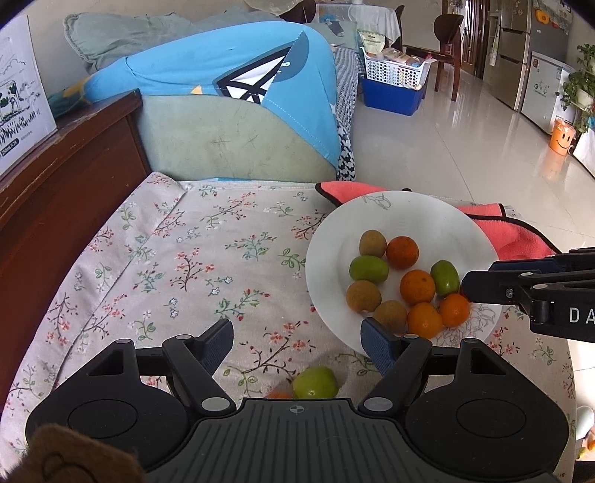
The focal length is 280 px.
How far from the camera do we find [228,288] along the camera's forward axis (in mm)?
273

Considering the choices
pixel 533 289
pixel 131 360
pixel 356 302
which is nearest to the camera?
pixel 131 360

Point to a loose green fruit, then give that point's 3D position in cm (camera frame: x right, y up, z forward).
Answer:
(315, 383), at (1.2, -8.8, 17.9)

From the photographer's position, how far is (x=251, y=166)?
0.404 metres

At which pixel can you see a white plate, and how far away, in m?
[417, 219], 0.294 m

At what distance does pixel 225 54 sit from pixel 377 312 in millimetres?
349

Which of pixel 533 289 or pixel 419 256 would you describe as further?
pixel 419 256

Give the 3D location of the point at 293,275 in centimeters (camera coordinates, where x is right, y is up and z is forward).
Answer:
(-0.5, -1.9, 28.2)

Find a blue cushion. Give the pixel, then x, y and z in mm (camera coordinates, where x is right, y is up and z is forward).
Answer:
[223, 71], at (-97, 242, 294)

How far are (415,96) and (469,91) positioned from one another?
168.0 cm

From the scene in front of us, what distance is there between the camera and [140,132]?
14.72 inches

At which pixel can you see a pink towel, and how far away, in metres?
[513, 234], 0.250 metres

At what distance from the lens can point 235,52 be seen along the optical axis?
276 mm

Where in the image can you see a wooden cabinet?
(56,178)

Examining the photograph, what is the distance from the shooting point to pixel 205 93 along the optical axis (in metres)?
0.319

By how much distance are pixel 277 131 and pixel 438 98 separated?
222.5 centimetres

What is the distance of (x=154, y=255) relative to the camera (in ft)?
1.036

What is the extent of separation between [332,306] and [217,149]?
29.6 centimetres

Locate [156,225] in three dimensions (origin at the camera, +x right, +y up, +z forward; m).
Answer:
(-0.201, 0.044, 0.356)

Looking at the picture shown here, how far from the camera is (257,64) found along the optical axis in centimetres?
28.5

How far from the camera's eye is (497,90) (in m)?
2.154

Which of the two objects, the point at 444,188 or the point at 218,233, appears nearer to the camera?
the point at 218,233
